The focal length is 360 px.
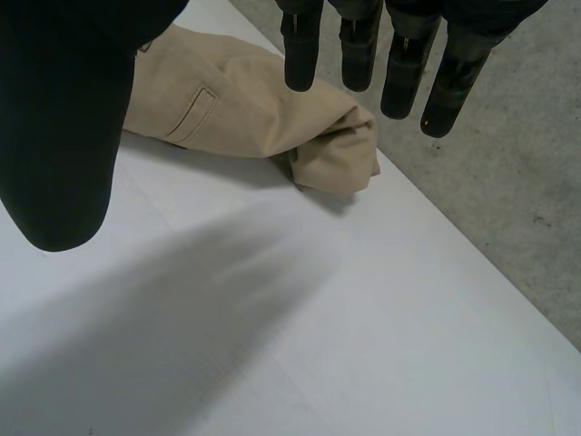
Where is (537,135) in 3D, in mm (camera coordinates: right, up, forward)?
(401, 127, 566)

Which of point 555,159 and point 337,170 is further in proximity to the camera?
point 555,159

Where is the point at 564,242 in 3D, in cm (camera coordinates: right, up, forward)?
(45.4, -4.4, 58.0)

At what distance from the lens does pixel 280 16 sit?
2.452 feet

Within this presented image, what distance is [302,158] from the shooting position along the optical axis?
0.39m

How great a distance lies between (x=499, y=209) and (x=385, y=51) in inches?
13.73

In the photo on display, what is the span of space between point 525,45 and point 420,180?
0.857 ft

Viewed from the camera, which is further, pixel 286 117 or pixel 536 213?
pixel 536 213

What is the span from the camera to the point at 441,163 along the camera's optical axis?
0.65 meters

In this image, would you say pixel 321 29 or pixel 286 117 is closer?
pixel 286 117

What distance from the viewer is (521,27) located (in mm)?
547

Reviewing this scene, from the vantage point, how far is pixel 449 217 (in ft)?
2.17

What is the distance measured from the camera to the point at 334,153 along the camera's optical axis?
384 mm

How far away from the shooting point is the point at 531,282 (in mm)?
617

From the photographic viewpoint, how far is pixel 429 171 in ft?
2.18

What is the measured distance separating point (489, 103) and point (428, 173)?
0.15m

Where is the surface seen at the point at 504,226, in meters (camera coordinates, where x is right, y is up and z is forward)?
(0.379, -0.020, 0.620)

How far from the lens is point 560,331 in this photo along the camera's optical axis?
0.61m

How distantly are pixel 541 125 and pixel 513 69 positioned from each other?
3.94 inches

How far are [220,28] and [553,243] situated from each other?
0.71m

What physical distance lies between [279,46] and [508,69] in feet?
1.44
